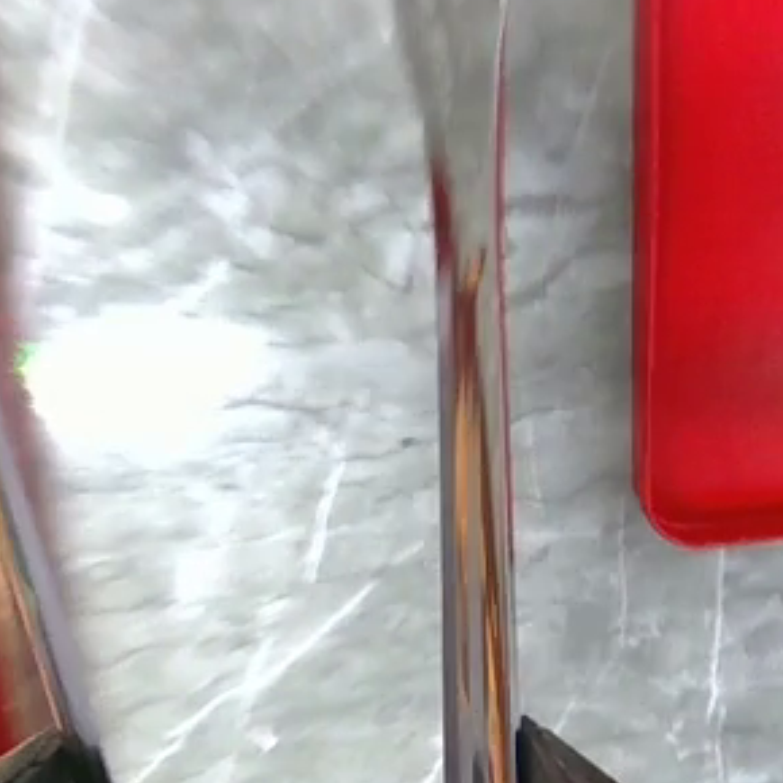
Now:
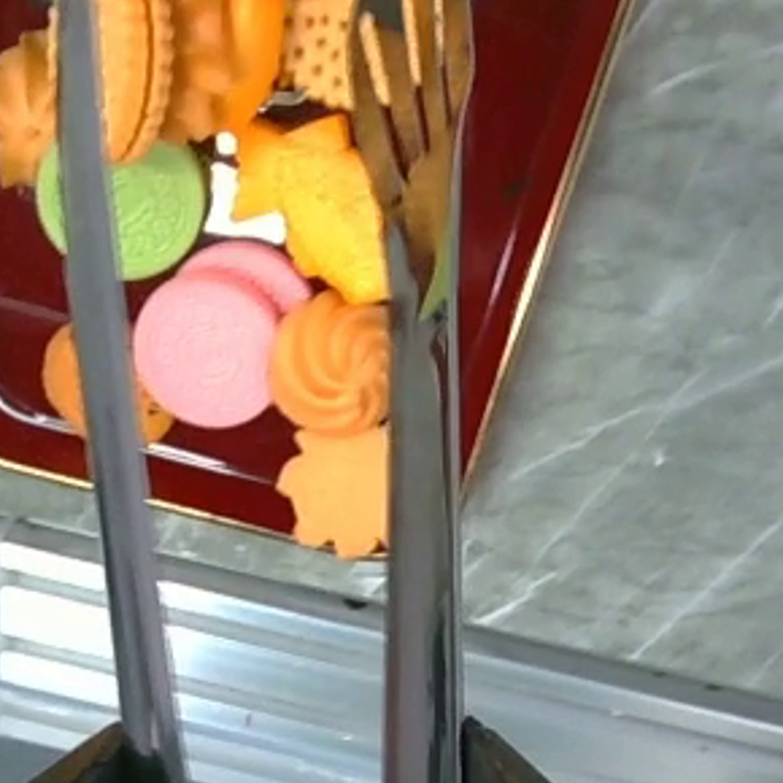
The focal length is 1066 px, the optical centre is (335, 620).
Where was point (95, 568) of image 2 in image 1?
out of view
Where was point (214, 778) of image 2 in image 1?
out of view
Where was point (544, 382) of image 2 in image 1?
[105, 695]
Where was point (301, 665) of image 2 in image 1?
out of view
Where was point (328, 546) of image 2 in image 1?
out of view
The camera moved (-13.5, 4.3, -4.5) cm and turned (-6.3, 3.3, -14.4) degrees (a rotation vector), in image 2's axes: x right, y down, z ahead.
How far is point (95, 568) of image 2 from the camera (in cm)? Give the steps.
Same point in image 1: out of view, so can't triangulate
Depth by eye ≈ 36.8 cm
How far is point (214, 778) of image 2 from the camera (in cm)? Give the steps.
Same point in image 1: out of view, so can't triangulate
Depth by eye ≈ 41.5 cm
